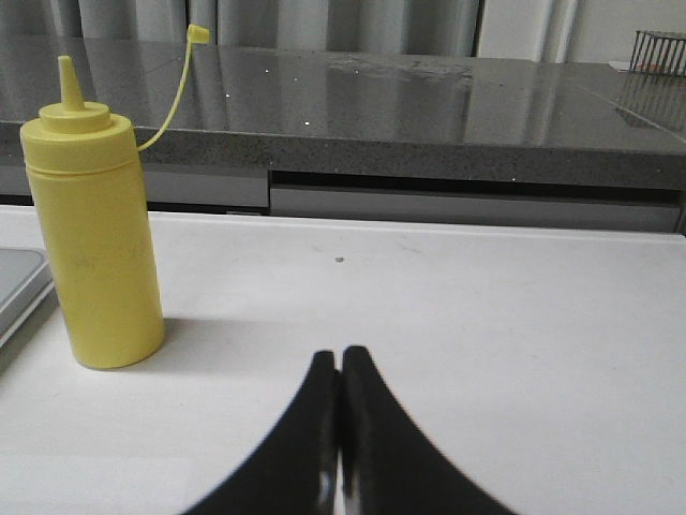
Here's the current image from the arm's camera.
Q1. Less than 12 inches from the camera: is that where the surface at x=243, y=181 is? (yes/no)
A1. no

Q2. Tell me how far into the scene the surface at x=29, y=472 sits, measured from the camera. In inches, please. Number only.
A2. 11

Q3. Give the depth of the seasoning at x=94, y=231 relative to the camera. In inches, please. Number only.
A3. 12

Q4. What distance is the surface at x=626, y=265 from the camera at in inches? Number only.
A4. 21

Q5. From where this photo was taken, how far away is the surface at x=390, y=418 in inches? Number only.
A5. 3

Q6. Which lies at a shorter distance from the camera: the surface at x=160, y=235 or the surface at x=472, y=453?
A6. surface at x=472, y=453

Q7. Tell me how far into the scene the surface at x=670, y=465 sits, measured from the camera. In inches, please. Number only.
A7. 12

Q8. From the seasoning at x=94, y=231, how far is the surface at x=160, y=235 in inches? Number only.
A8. 9

